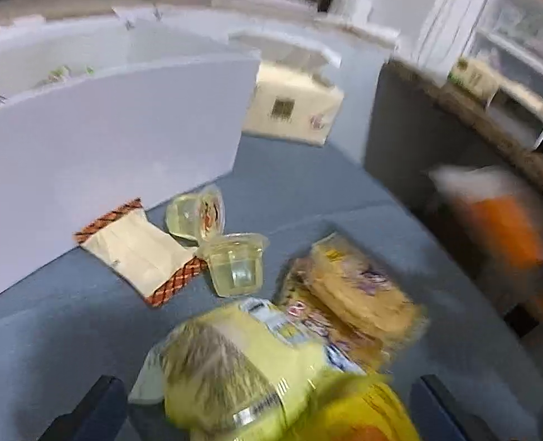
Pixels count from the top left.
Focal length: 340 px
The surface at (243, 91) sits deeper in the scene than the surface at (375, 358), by 0.074 m.
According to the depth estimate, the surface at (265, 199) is 0.306 m from the camera.
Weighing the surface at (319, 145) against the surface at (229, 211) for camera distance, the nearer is the surface at (229, 211).
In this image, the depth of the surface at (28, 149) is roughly 0.141 m.
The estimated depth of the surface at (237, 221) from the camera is 0.273 m.
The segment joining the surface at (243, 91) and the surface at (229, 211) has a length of 0.099 m.
